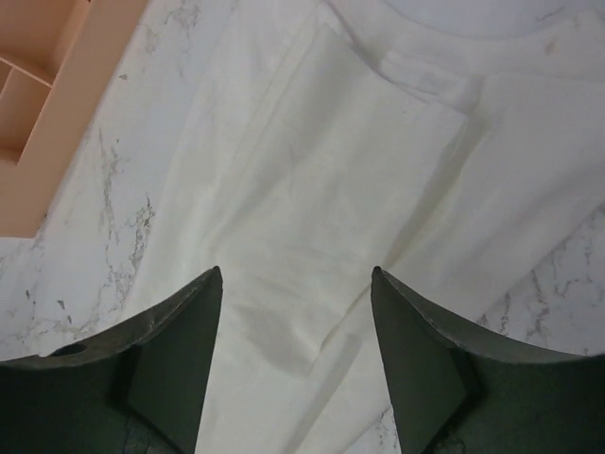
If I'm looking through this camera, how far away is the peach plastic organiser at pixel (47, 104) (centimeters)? 32.9 cm
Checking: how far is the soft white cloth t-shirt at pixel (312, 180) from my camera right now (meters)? 0.242 m
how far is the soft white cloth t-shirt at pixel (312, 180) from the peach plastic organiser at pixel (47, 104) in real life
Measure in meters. 0.264 m
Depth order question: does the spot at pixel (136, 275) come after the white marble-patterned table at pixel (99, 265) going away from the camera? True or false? false
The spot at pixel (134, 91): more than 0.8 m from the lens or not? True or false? false
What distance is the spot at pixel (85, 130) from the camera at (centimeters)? 36.8 cm
